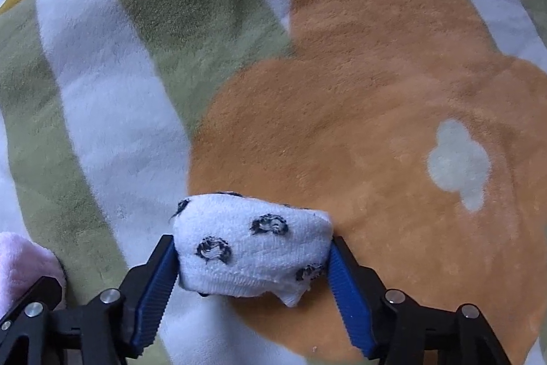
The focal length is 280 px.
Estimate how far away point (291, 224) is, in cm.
10.4
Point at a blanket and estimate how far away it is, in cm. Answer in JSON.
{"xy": [358, 43], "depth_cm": 12.8}
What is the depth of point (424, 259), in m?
0.107
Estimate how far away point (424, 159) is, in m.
0.116
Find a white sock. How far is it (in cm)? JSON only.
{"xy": [238, 246], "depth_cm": 10.2}
